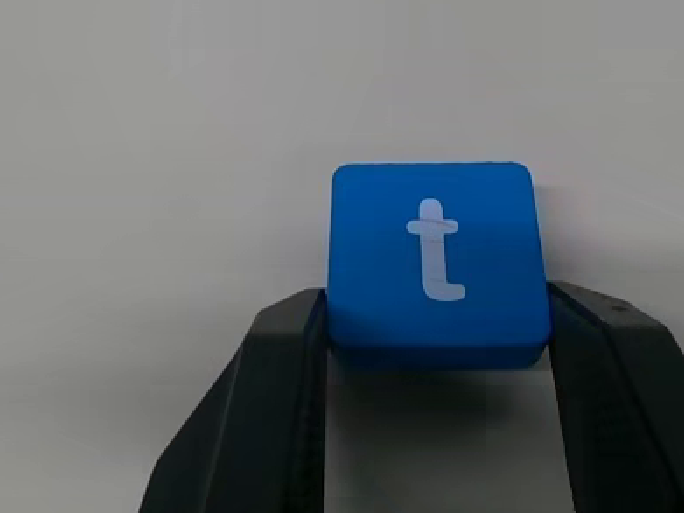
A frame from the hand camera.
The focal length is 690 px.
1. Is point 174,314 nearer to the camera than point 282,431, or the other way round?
point 282,431
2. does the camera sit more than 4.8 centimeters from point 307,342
yes
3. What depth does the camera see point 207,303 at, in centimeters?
around 11.9 centimeters
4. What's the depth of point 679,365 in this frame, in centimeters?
around 7.0 centimeters
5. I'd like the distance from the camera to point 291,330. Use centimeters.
around 8.0 centimeters
